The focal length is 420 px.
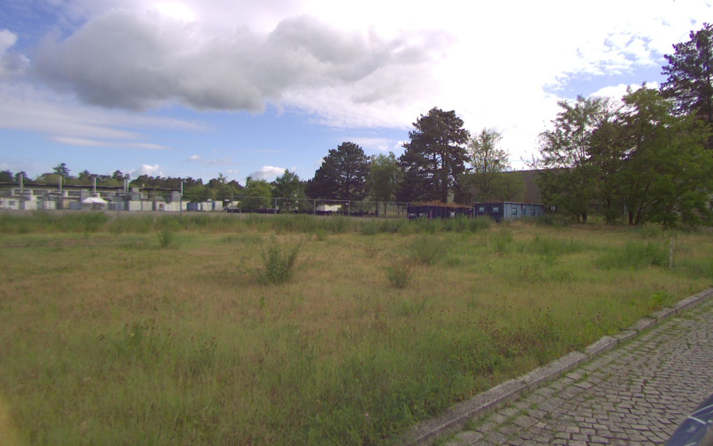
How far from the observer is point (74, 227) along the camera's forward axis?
65.4 feet

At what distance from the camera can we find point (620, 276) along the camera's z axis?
874cm

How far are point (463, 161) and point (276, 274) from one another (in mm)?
72416

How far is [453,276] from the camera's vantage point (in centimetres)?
851

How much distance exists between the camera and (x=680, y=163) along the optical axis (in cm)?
2819

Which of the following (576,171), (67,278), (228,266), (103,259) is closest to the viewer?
(67,278)

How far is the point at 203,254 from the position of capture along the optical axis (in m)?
12.6

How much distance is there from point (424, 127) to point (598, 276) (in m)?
65.5

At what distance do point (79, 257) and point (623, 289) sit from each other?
12557 millimetres

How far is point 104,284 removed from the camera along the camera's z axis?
7700 millimetres

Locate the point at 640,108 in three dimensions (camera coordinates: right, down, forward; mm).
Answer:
(18893, -7279, 27141)

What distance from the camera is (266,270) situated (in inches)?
328

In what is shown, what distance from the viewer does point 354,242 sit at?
1580cm

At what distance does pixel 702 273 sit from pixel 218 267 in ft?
35.0

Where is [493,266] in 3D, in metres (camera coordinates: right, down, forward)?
(3.26, 0.99, 9.87)

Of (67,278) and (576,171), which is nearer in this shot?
(67,278)

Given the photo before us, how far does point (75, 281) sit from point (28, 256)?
4.66 meters

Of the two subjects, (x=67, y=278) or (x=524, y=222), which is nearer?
(x=67, y=278)

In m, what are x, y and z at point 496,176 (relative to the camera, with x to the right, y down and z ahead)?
(23.06, -7.39, 67.76)

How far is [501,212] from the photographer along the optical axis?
29.9 metres

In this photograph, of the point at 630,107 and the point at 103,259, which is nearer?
the point at 103,259

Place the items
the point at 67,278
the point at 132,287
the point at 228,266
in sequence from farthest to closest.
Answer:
1. the point at 228,266
2. the point at 67,278
3. the point at 132,287

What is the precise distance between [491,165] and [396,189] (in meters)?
16.4
